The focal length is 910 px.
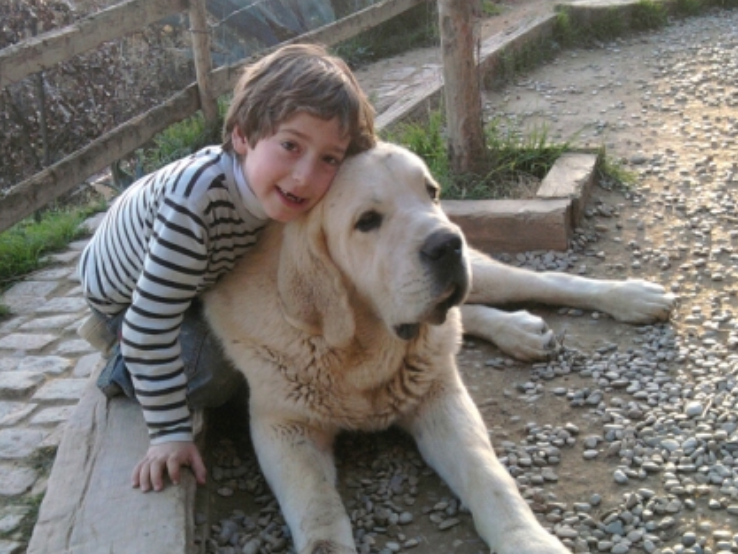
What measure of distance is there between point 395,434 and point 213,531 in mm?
719

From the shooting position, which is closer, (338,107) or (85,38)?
(338,107)

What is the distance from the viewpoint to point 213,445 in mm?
3040

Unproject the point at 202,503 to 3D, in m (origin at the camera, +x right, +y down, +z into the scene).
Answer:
(-0.49, 0.67, 2.66)

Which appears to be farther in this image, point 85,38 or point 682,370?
point 85,38

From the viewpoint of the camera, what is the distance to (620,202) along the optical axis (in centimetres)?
465

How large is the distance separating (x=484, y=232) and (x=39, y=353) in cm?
210

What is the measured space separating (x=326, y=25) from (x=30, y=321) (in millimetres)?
4141

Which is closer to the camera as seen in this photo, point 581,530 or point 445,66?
point 581,530

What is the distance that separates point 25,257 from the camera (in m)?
5.09

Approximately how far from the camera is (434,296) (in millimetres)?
2388

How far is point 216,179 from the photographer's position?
2643 millimetres

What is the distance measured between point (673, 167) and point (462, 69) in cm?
139

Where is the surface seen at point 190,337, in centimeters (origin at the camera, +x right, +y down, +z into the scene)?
(-60, 20, 302)

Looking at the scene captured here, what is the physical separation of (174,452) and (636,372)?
1608 mm

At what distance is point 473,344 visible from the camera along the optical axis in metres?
3.56

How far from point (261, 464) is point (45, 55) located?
2995mm

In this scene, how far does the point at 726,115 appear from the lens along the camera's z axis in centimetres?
578

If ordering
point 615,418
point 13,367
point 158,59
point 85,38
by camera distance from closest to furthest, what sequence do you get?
1. point 615,418
2. point 13,367
3. point 85,38
4. point 158,59

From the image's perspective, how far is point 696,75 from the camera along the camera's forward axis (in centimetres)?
669

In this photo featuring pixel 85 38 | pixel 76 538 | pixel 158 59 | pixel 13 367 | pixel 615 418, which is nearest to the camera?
pixel 76 538

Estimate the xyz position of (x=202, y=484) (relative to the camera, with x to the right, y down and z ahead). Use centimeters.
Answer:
(-49, 61, 266)

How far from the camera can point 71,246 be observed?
5.34 metres
